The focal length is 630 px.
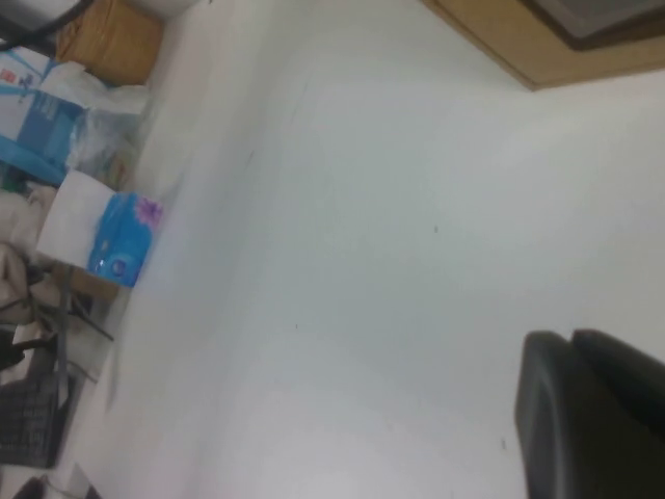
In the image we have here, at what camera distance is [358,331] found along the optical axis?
486mm

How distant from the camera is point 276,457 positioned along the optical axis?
51.4cm

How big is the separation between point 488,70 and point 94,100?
882 mm

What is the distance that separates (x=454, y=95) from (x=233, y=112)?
1.345 ft

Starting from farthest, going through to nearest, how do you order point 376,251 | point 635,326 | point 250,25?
point 250,25
point 376,251
point 635,326

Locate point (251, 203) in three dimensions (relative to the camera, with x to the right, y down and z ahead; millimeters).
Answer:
(-81, -60, 702)

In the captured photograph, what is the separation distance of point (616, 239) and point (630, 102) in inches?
3.35

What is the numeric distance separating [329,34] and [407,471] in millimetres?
483

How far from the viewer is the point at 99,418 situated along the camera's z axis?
0.849m

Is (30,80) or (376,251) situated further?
(30,80)

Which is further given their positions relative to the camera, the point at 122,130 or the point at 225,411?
the point at 122,130

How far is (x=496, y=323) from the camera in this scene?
0.389 m

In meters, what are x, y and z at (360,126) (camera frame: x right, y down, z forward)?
(0.033, -0.122, 0.584)

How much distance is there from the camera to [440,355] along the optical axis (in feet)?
1.358

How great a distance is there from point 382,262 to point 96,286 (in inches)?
23.40

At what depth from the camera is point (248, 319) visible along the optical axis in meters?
0.621

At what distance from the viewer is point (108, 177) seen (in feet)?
3.750

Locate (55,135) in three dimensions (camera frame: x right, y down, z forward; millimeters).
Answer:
(-499, -225, 1176)

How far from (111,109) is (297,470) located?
875 millimetres

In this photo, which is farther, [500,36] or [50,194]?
[50,194]

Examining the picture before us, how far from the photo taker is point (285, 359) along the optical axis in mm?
550

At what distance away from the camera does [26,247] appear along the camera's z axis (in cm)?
100.8

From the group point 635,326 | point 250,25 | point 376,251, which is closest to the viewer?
point 635,326
